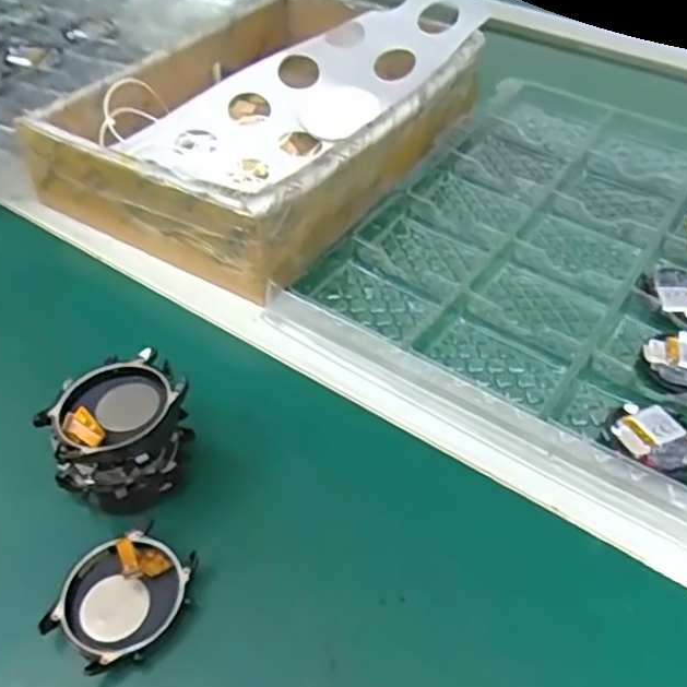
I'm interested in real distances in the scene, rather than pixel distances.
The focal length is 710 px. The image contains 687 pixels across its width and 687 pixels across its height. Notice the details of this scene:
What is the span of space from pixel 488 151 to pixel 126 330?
276 mm

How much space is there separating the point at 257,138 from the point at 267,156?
0.024 meters

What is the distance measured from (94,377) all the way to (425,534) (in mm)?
151

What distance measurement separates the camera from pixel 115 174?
0.381 metres

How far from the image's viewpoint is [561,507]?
0.298m

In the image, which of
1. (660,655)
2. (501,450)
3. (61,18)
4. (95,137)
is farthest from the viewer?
(61,18)

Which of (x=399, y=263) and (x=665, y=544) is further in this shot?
(x=399, y=263)

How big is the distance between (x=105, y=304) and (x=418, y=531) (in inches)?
9.77

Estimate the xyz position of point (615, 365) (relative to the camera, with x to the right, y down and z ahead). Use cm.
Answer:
(13.7, 1.1, 35.7)

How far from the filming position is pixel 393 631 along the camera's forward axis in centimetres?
26.4

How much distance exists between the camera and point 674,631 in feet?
0.858

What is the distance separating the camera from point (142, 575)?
0.884ft

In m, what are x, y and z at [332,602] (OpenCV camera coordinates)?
(-0.004, 0.099, 0.272)

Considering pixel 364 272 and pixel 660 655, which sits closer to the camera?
pixel 660 655

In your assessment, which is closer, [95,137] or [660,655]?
[660,655]

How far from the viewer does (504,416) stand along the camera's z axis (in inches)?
12.95

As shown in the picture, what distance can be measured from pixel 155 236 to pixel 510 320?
0.205m

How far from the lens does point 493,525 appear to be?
11.66 inches

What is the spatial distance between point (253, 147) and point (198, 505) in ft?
0.834

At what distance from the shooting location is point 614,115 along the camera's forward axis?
0.520 meters

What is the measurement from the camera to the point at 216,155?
0.453 meters

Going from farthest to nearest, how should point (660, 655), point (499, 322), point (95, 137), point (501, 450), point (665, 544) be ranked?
point (95, 137)
point (499, 322)
point (501, 450)
point (665, 544)
point (660, 655)

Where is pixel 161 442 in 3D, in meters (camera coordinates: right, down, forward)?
(-0.071, 0.039, 0.276)
